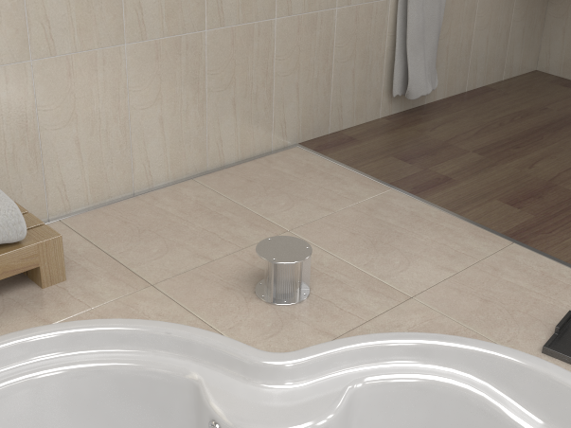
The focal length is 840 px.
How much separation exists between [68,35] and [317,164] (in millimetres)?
1028

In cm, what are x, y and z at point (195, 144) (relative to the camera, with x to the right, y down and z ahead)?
(-31, -24, 290)

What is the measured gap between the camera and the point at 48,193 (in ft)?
8.47

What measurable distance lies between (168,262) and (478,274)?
0.89 metres

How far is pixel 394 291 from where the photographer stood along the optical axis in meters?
2.31

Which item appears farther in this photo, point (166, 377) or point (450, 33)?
point (450, 33)

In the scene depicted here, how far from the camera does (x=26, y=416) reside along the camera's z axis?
206cm

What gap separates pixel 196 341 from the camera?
2.06 meters

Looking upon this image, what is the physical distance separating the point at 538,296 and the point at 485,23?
189cm

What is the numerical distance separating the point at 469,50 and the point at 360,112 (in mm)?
729

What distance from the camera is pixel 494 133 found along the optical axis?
11.3 ft

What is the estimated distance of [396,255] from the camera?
249cm

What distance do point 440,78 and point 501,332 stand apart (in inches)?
72.7

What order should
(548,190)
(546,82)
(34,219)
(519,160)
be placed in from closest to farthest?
(34,219) < (548,190) < (519,160) < (546,82)

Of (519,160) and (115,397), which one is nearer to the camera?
(115,397)

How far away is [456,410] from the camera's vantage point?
2070 mm

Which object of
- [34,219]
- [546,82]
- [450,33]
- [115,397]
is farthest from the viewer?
[546,82]

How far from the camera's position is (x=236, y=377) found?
6.64ft

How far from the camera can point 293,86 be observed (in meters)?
3.12

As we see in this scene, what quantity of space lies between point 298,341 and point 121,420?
0.50 meters

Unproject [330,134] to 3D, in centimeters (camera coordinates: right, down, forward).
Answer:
(18, -32, 335)

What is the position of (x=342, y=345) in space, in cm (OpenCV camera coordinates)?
(14, 32, 204)

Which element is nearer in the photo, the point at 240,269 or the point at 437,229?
the point at 240,269
